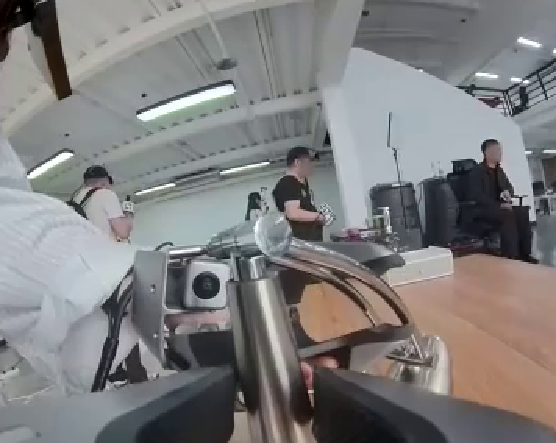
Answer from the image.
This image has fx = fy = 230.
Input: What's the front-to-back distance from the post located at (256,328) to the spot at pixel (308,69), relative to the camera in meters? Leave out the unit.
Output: 2.76
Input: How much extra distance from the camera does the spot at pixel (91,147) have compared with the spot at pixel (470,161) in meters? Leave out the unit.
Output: 1.09
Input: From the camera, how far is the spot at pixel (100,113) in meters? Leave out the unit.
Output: 2.65
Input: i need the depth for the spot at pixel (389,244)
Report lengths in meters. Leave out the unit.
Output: 1.46
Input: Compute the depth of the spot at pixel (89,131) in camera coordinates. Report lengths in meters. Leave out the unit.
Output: 2.96
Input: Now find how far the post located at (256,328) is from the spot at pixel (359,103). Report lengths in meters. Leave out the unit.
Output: 3.85
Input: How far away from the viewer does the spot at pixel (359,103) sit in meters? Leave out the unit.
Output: 3.27
